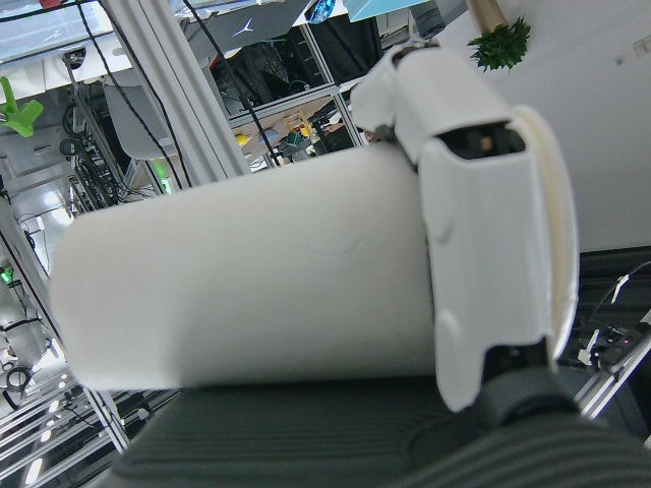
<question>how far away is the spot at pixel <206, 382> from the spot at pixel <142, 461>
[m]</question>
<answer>0.028 meters</answer>
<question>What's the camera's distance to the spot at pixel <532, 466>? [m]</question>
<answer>0.070 meters</answer>
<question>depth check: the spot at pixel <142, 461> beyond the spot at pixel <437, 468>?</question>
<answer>yes</answer>
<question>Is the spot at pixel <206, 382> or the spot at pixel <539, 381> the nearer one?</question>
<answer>the spot at pixel <539, 381></answer>
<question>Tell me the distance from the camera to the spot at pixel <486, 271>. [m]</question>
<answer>0.080 meters</answer>
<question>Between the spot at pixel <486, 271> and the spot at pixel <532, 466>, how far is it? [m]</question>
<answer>0.030 meters</answer>
